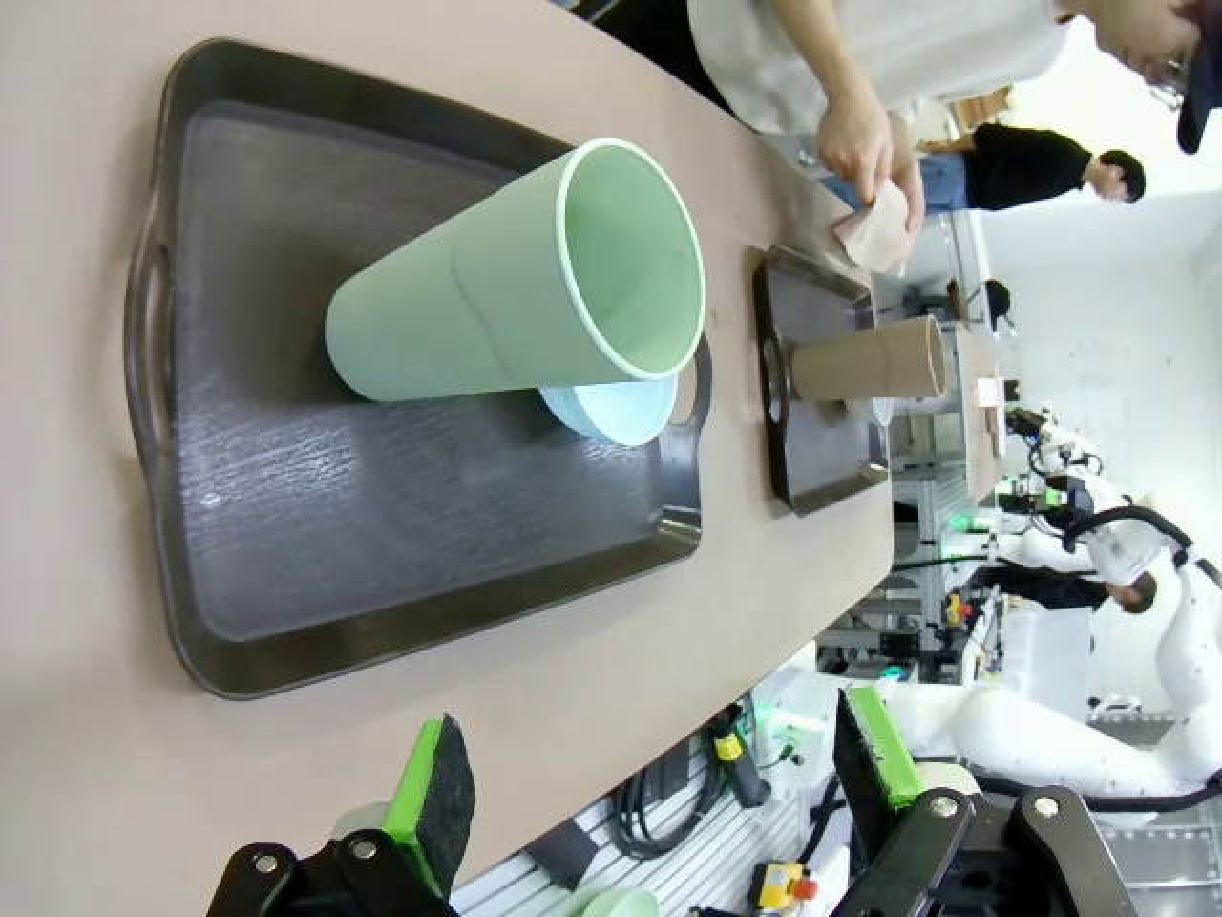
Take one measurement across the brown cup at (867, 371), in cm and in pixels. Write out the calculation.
Actual size ≈ 6.8 cm
Endpoints: (866, 332), (869, 397)
Size in pixels = √((869 - 866)² + (397 - 332)²) = 65 px
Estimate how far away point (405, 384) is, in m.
0.293
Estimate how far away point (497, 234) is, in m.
0.218
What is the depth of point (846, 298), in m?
0.938
